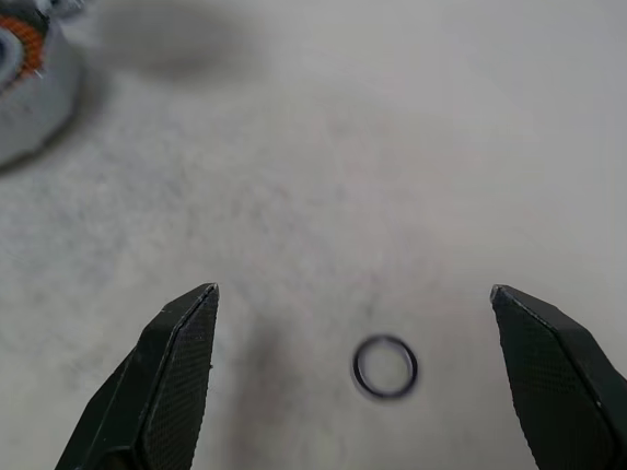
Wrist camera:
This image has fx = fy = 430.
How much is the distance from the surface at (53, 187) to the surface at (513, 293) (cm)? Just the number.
16.1
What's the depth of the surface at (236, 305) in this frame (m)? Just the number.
0.137
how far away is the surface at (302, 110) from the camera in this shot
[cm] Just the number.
19.2
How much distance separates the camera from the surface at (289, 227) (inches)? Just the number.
6.1
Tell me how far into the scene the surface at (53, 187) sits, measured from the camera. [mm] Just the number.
162
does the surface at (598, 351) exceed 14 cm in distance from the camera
No
